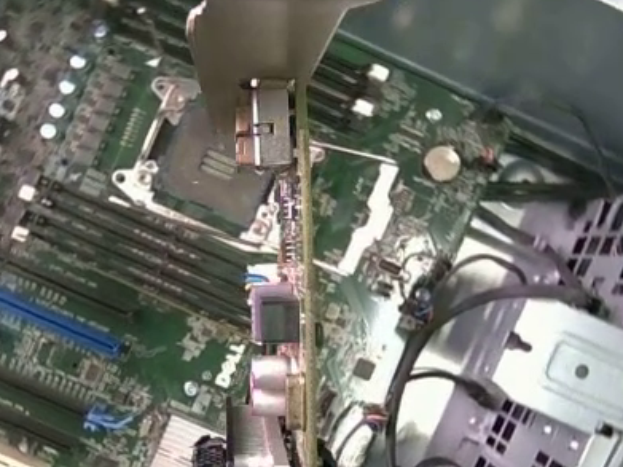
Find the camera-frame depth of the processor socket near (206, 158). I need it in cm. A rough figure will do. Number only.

35

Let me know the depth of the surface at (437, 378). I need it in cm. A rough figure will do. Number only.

37

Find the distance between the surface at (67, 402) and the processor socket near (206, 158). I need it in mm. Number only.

157

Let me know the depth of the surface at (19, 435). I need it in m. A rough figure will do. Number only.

0.33

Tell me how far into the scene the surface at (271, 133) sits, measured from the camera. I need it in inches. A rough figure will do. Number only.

5

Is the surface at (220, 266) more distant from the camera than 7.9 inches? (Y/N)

Y

